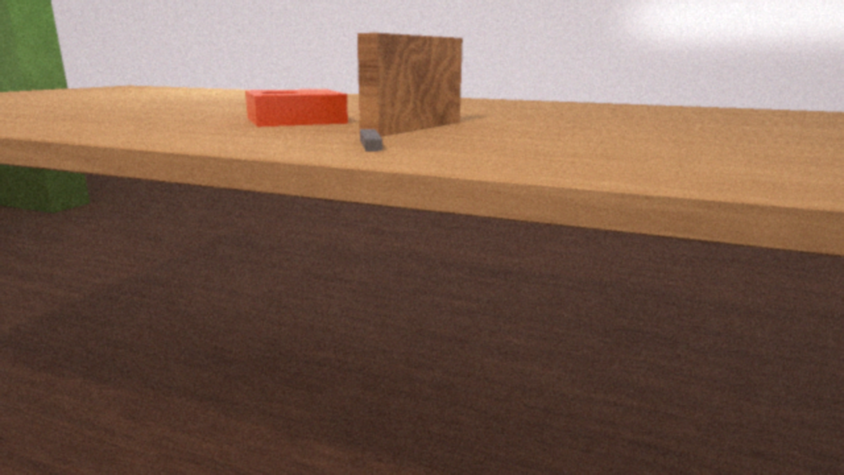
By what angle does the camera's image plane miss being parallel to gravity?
19 deg
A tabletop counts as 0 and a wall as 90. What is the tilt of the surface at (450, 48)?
90 deg
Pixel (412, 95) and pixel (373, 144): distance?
145 millimetres
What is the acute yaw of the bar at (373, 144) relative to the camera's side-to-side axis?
80 deg
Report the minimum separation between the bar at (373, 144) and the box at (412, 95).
19 millimetres
